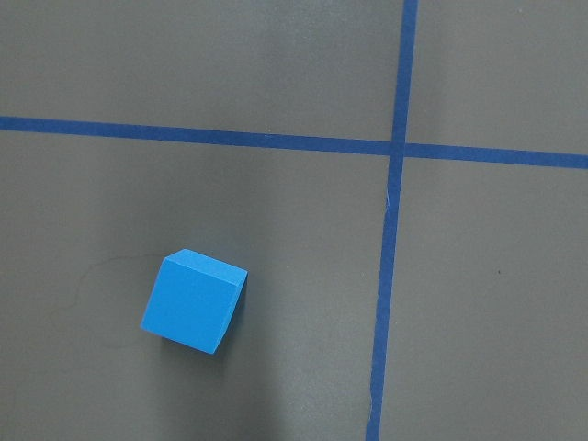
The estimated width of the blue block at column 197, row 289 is 5 centimetres.
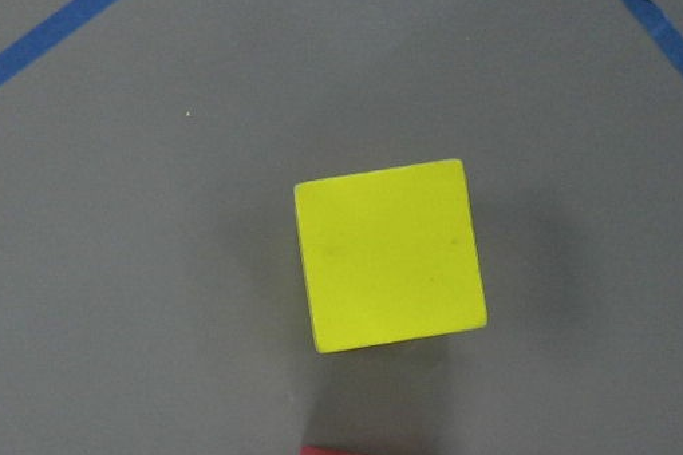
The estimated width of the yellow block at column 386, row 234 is 5 centimetres.
